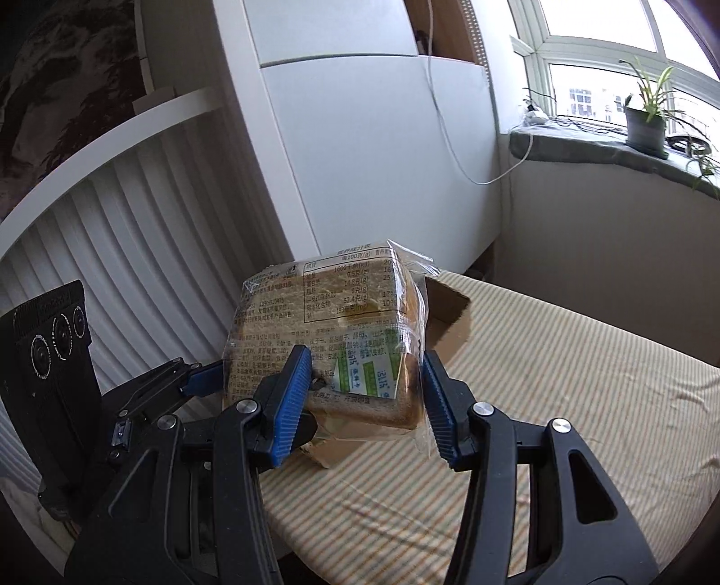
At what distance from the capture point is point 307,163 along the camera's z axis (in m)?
0.31

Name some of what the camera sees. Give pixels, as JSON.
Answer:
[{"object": "white slatted headboard", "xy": [113, 234]}]

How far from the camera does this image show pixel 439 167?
49.3cm

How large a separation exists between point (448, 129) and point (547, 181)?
337mm

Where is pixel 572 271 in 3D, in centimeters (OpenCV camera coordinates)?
(61.4, -3.8, 63.9)

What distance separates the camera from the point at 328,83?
29.0cm

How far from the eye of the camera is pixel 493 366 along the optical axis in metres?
0.30

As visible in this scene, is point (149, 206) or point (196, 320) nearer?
point (149, 206)

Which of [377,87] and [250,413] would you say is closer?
[250,413]

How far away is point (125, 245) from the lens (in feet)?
0.94

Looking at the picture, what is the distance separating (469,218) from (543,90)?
39.70 inches

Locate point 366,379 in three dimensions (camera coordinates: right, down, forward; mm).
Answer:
(2, 35, 99)

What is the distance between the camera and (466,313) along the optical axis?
1.010 ft

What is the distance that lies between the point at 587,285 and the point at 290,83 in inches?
33.75

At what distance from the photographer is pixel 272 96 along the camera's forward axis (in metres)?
0.25

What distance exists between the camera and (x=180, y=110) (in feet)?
0.69

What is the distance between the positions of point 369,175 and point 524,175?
1.697 ft

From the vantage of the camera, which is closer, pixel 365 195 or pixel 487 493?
pixel 487 493
